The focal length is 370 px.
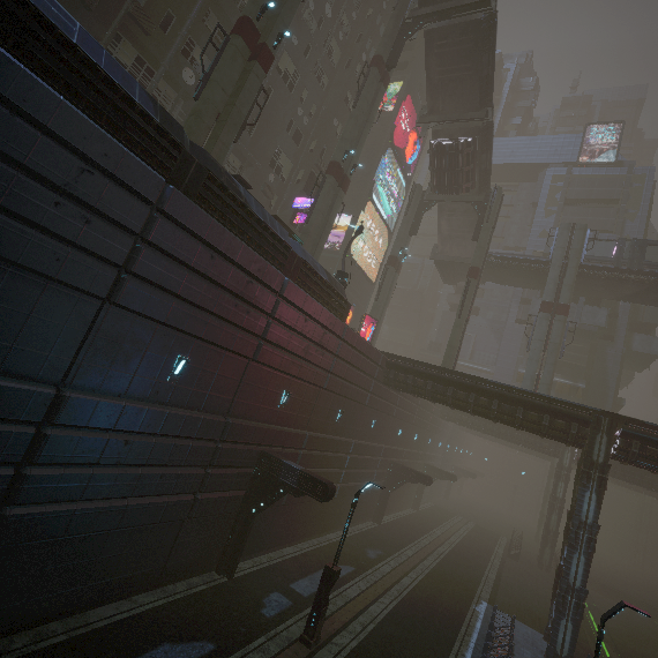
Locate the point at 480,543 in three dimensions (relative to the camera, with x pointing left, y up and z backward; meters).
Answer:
(-14.75, -20.70, -36.47)

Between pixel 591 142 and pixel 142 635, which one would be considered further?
pixel 591 142

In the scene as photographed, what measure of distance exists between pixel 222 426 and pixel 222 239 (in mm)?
6797

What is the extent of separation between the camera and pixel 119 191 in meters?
9.09

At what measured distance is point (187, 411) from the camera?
12588 millimetres

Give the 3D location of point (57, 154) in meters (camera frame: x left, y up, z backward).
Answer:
(5.84, 3.77, -7.90)

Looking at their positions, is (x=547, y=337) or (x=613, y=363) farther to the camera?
(x=613, y=363)

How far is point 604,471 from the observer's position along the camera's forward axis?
1901 centimetres

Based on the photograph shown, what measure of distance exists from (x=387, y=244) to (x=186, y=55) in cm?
2925

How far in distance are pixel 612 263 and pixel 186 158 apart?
36.9m

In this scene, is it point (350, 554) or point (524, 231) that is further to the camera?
point (524, 231)

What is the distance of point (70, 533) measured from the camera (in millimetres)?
10089

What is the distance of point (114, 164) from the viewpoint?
886 centimetres

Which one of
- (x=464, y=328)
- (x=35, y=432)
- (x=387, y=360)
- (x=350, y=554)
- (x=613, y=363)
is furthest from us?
(x=613, y=363)

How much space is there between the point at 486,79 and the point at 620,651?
41.1 m

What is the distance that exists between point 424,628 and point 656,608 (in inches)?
1435

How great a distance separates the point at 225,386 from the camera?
45.5ft

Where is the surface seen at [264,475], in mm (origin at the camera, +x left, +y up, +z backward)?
(2645, -6036, -15648)

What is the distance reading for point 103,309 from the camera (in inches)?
379

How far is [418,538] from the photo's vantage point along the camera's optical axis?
3033cm

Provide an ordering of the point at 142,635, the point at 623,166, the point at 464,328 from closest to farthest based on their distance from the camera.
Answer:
the point at 142,635 → the point at 464,328 → the point at 623,166

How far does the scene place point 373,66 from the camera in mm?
24942

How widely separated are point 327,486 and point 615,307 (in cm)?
4417
